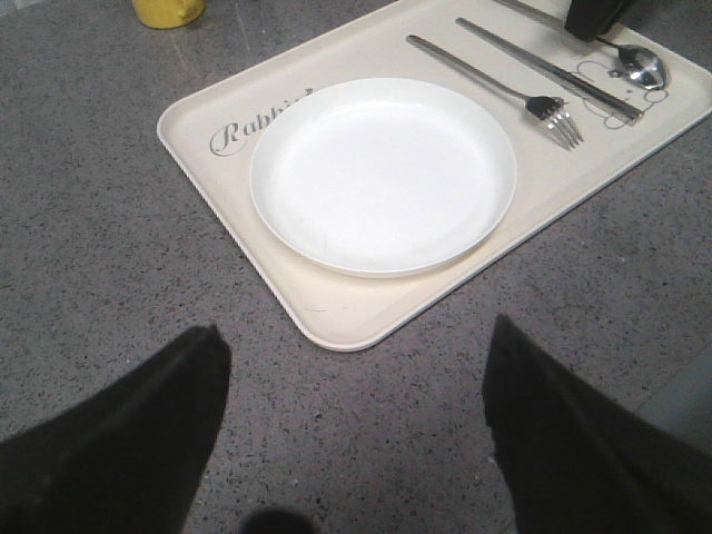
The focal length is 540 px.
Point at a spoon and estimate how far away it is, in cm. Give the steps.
Pixel: (643, 67)
Edges: (625, 74), (638, 47)
Apparent size = sqrt((638 - 625)^2 + (74 - 47)^2) = 30 px
True size: about 2.4 cm
Depth = focal length * true size / apparent size = 540 * 2.4 / 30 = 43.2 cm
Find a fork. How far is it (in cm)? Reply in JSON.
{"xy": [547, 108], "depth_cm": 40.8}
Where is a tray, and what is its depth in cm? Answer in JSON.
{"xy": [211, 128], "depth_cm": 43.5}
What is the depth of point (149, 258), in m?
0.365
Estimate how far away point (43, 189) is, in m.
0.408
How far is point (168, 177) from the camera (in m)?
0.409
